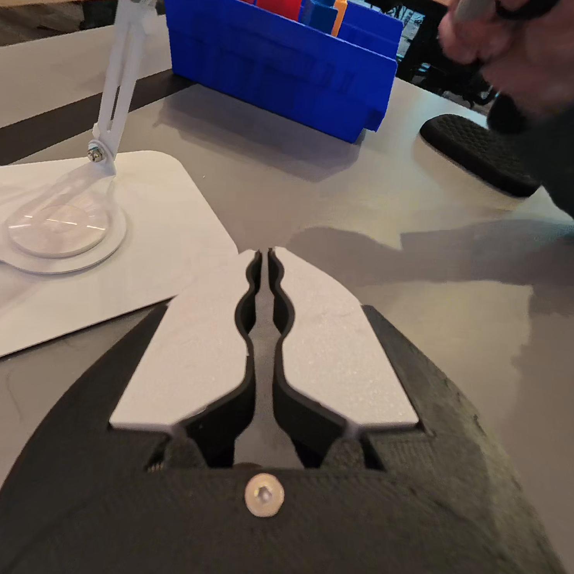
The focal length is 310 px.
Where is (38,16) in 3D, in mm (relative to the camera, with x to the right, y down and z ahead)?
(-1660, -1806, 1914)

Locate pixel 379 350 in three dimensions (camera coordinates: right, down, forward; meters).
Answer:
(0.023, 0.016, 0.082)

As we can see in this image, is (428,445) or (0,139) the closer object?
(428,445)

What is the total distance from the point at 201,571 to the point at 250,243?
238 millimetres

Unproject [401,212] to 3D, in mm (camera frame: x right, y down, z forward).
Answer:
(126, -84, 355)

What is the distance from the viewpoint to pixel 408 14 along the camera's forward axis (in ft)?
11.753

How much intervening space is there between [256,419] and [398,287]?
0.560 ft

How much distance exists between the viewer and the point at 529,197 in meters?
0.463

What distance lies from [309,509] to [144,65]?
0.521m

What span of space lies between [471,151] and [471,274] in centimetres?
23.6

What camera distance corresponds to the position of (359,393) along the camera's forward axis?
0.071 metres

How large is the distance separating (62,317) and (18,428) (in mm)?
62

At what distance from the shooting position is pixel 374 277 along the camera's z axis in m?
0.283

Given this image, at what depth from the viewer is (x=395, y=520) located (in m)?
0.049

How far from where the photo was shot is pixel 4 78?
30.4 centimetres

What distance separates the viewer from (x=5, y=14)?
1822 millimetres

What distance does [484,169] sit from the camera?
1.484ft

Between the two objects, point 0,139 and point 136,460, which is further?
point 0,139

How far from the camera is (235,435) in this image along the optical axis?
7.5cm

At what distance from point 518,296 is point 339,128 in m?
0.281
